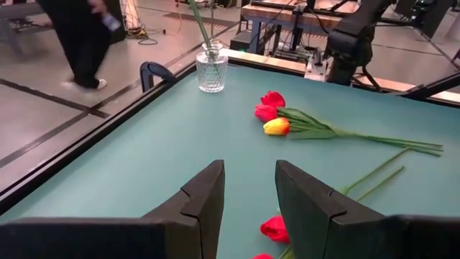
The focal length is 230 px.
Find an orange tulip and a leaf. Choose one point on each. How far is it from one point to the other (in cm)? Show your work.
Orange tulip: pixel (277, 126), depth ~ 40.8 cm
Leaf: pixel (317, 134), depth ~ 41.7 cm
Gap in the image plane ~ 7.5 cm
Depth gap = 41.7 - 40.8 = 0.9 cm
Straight-line distance = sqrt(gap in the image plane**2 + depth gap**2) = sqrt(7.5**2 + 0.9**2) = 7.6 cm
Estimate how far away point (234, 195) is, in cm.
31.2
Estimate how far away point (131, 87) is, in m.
2.306
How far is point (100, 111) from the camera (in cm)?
195.2
